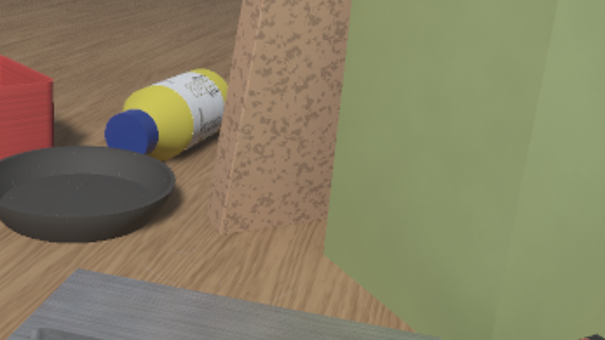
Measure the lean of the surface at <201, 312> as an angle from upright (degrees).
90
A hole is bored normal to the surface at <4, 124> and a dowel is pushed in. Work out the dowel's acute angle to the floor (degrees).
0
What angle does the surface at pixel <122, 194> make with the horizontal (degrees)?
0
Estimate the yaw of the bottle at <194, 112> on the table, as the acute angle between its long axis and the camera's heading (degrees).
17
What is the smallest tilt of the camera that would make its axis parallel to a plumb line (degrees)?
70
